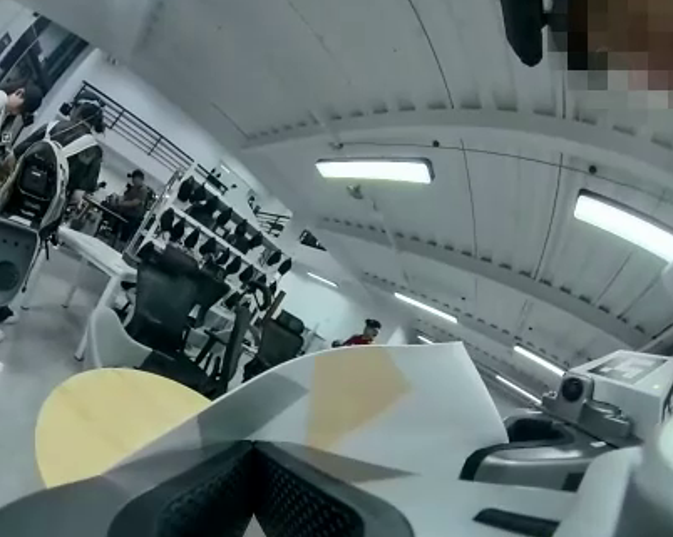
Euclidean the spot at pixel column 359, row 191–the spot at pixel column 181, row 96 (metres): 2.66
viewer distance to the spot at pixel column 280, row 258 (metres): 3.68
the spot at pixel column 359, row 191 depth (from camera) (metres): 2.73
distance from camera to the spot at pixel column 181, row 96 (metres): 2.74
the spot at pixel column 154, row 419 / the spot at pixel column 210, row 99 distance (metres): 3.59
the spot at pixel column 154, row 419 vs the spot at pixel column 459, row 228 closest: spot at pixel column 154, row 419
